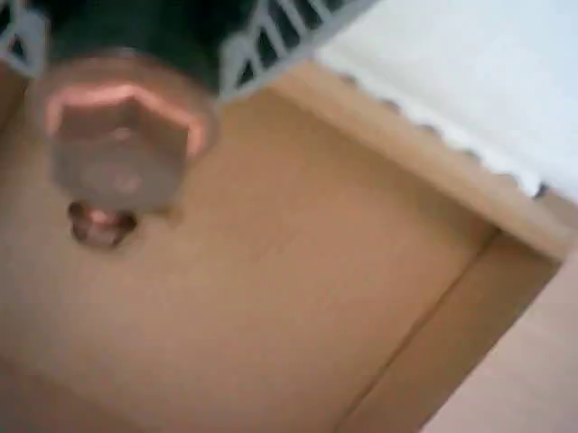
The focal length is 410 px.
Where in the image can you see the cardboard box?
(298, 299)

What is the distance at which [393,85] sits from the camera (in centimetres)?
14.1

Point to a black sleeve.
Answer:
(136, 31)

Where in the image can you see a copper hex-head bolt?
(122,135)
